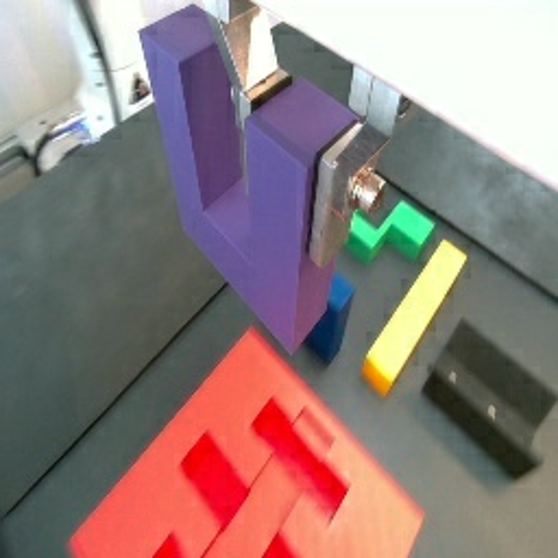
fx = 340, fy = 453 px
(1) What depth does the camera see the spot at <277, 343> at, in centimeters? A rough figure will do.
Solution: Maybe 46 centimeters.
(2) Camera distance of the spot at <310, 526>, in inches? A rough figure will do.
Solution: I'd say 12 inches.
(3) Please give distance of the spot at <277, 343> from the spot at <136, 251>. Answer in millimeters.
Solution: It's about 202 millimeters.
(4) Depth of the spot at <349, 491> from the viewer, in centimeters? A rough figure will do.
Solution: 33 centimeters.
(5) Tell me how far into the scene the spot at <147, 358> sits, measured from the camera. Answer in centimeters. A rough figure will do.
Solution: Its depth is about 44 centimeters.
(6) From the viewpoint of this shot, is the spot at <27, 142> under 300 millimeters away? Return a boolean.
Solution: false
